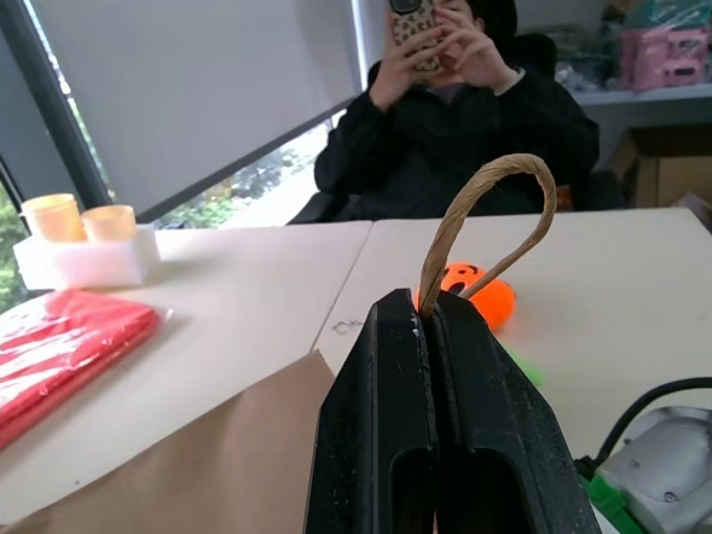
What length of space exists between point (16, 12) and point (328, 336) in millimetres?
806

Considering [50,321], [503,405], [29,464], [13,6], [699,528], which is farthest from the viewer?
[13,6]

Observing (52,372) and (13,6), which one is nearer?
(52,372)

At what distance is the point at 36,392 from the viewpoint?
1.339ft

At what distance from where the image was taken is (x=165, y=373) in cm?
45.0

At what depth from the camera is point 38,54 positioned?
840 millimetres

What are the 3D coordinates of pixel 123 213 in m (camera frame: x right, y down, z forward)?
(-0.301, -0.070, 0.628)

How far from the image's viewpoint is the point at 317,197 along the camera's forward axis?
1.132 meters

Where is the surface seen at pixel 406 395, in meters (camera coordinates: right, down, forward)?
(0.007, 0.017, 0.064)

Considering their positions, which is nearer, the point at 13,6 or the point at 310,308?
the point at 310,308

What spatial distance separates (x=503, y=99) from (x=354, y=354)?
93.7 centimetres

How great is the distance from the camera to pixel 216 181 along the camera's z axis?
1.233 m

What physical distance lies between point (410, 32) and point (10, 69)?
0.701m

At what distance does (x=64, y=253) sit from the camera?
58.2 cm

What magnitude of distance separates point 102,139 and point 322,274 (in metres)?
0.636

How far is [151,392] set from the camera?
0.429 metres

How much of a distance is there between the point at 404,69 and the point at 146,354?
67.0cm

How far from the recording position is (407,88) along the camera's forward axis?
2.979ft

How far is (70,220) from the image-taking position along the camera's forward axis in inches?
23.46

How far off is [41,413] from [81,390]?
0.040m

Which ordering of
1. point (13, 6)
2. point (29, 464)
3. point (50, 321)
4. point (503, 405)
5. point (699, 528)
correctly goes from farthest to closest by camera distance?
point (13, 6)
point (50, 321)
point (29, 464)
point (699, 528)
point (503, 405)

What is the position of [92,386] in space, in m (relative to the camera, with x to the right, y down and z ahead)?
(-0.246, 0.111, 0.447)

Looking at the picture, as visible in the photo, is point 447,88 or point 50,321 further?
point 447,88
